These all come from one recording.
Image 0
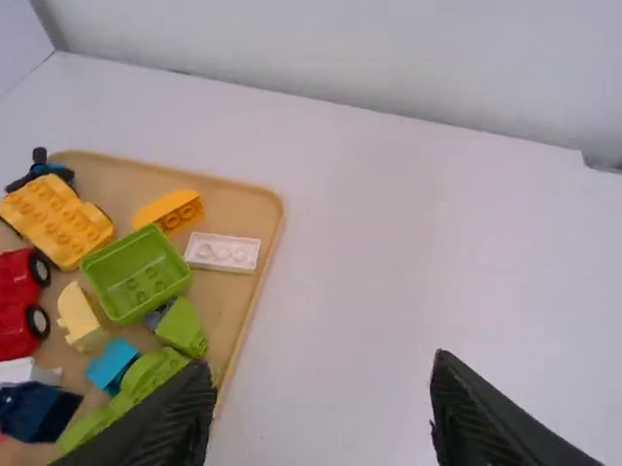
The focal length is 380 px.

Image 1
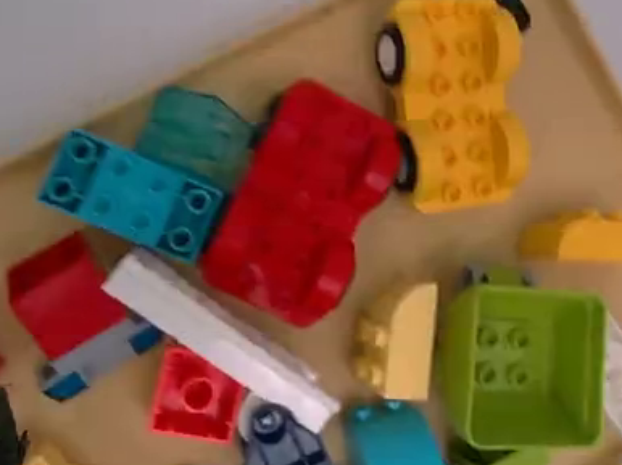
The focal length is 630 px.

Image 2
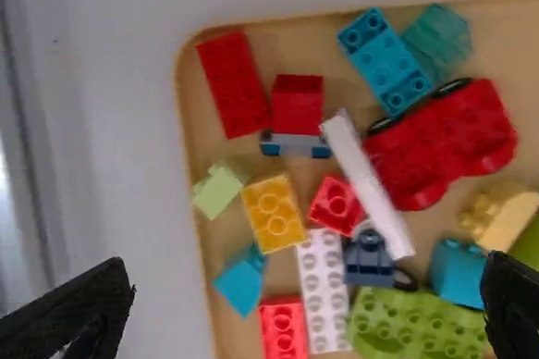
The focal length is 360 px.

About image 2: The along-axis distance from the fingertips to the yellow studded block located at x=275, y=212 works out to 12.6 cm.
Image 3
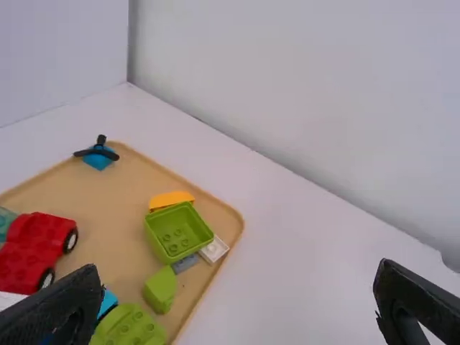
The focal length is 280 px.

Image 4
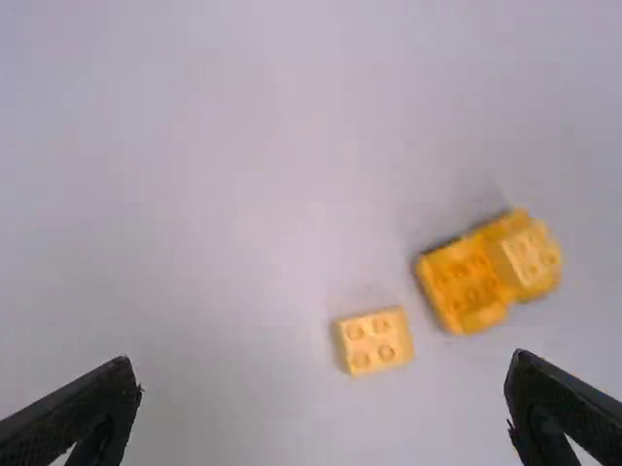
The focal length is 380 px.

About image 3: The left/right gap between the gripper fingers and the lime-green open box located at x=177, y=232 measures 7.4 cm to the left.
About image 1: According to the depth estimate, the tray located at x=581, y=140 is 33.3 cm from the camera.
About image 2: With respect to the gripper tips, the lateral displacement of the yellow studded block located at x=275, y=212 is 2.0 cm to the left.
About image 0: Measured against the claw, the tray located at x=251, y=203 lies left.
